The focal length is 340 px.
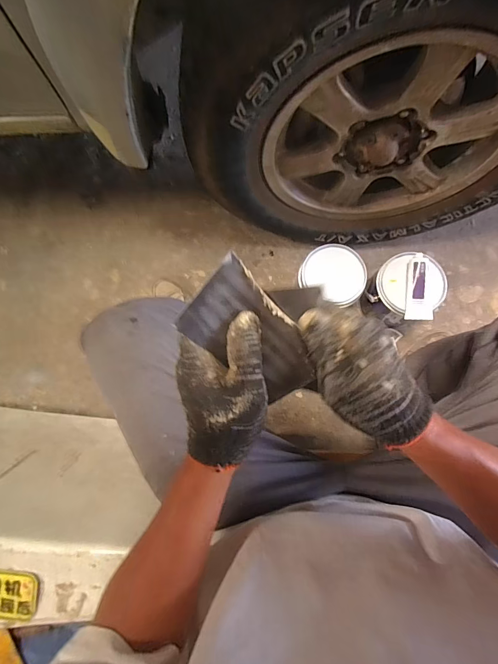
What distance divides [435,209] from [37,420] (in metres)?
1.012

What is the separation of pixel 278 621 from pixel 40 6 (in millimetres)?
633

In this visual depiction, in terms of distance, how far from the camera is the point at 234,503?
43.0cm

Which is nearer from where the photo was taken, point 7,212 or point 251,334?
point 251,334

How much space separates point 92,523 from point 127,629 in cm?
27.8

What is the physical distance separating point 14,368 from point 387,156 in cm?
98.3

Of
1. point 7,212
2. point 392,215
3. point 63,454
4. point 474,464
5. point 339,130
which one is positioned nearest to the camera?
point 474,464

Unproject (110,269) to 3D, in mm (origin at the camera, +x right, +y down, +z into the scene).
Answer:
(-384, -174, 943)

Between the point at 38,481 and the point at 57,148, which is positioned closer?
the point at 38,481

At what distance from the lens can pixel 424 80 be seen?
1.550 ft

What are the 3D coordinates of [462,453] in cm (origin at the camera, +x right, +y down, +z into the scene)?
(16.7, 9.5, 26.6)

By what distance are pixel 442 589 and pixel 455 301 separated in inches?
31.05

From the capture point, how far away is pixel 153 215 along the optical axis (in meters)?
0.963

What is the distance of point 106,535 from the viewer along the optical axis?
0.500m

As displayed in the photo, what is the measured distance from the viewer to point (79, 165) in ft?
3.162

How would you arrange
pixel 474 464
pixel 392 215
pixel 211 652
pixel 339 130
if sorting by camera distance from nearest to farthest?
1. pixel 211 652
2. pixel 474 464
3. pixel 339 130
4. pixel 392 215

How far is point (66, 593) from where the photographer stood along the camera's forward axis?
461 mm

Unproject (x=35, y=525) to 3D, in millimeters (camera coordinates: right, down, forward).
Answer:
(-304, 276, 485)

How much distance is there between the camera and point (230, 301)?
267mm

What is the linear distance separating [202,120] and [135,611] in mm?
600

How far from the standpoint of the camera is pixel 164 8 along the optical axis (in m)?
0.634

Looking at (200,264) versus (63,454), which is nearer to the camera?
(63,454)

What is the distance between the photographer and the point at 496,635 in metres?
0.240
